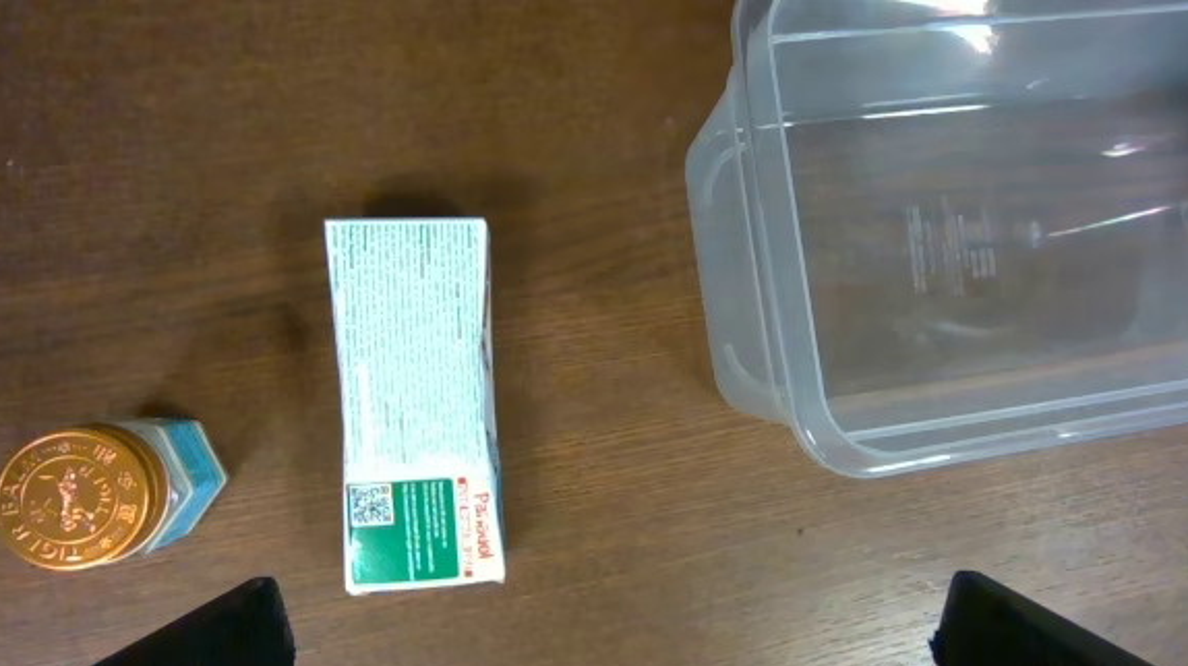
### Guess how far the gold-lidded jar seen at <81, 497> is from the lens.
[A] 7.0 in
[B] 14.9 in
[A] 7.0 in

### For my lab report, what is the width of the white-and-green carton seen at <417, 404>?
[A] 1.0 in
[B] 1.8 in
[B] 1.8 in

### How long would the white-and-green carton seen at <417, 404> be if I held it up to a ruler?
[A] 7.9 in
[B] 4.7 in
[B] 4.7 in

